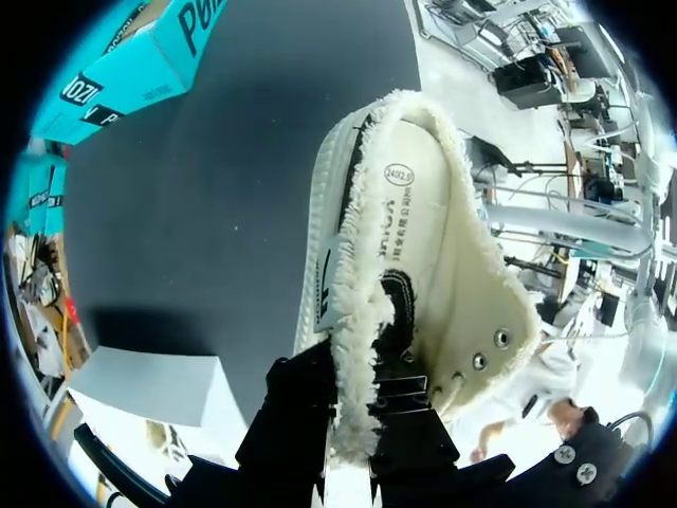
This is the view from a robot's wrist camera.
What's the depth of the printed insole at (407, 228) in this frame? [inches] About 4.4 in from the camera.
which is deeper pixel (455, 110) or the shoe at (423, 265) It's pixel (455, 110).
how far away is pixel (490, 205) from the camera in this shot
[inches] Somewhere near 34.3 in.
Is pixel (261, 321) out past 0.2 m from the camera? yes
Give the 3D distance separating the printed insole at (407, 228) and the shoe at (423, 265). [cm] Estimated: 2.3 cm.
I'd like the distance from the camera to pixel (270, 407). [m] Looks like 0.065 m.
